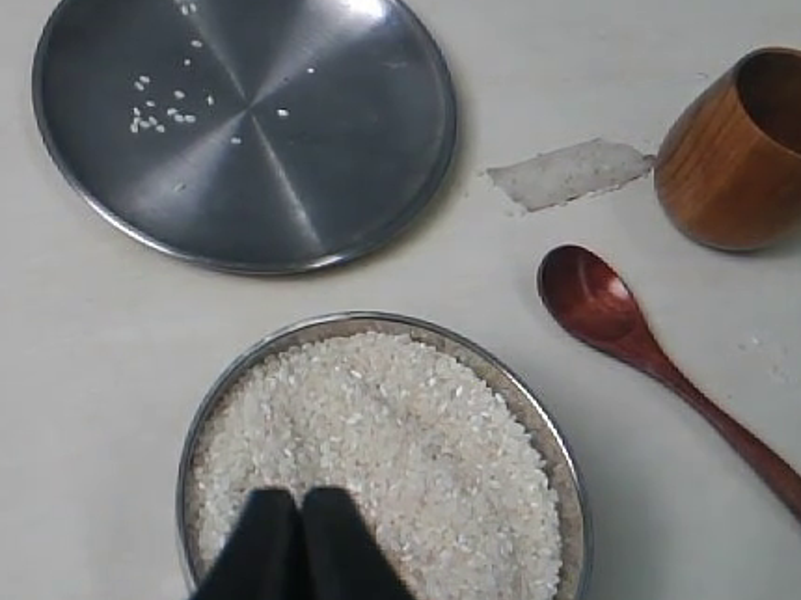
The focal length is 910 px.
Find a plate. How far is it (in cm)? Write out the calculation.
Position in the image: (246, 103)
Endpoints: (34, 103), (455, 103)
Apparent size = 455 - 34 = 421 px
Real size ≈ 20.2 cm
Distance from the camera = focal length × real size / apparent size = 910 × 20.2 / 421 = 43.7 cm
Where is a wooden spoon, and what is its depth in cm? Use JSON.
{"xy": [585, 295], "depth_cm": 42.5}
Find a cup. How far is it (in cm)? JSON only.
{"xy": [768, 140], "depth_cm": 39.3}
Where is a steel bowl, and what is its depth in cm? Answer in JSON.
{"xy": [533, 416], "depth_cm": 32.8}
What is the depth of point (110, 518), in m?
0.347
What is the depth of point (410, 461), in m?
0.325
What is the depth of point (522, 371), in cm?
40.8
